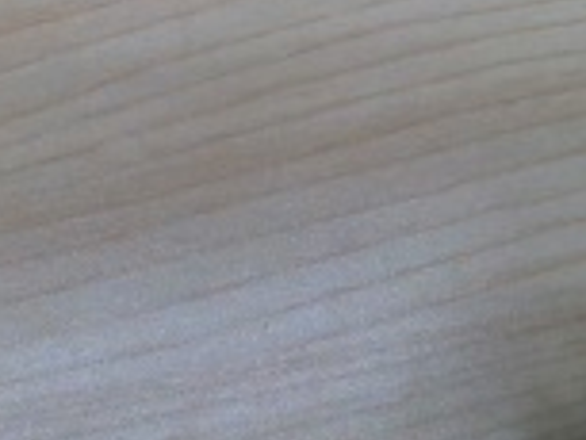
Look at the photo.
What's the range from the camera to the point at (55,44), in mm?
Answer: 143 mm.
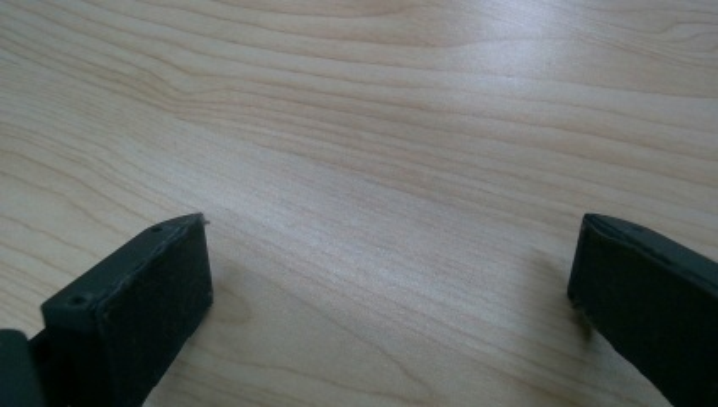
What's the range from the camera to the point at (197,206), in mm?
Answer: 127 mm.
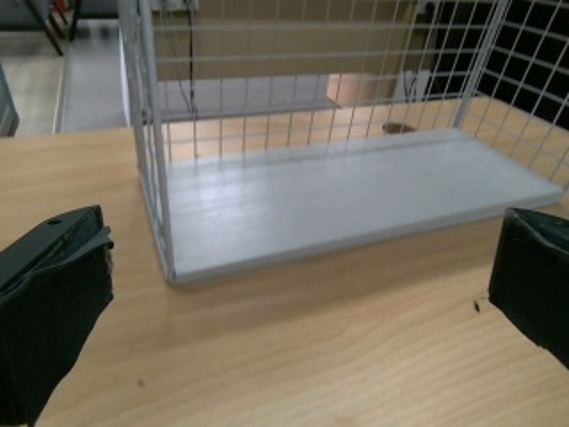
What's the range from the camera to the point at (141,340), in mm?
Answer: 232 mm.
